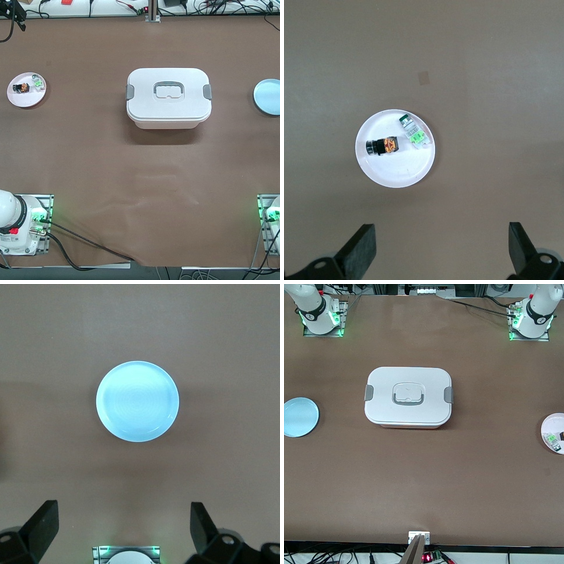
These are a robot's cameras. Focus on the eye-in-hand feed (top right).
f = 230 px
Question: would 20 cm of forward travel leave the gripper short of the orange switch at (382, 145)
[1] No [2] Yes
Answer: 2

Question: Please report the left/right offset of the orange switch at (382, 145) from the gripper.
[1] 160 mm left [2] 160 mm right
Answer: 1

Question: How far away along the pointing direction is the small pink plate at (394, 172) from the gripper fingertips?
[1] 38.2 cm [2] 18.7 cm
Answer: 1

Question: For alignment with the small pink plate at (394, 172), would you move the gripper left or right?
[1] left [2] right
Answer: 1

